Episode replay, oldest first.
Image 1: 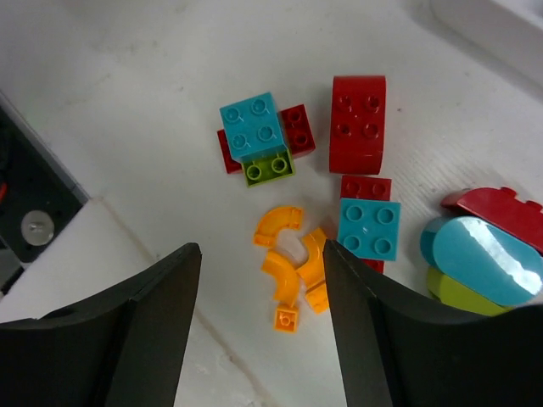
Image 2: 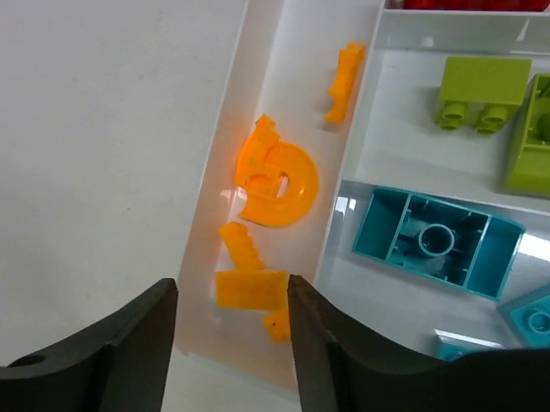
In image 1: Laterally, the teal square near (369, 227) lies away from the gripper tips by 0.056m right.
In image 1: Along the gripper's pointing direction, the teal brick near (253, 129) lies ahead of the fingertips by 0.075m.
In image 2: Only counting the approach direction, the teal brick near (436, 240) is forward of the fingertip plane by 0.018m.
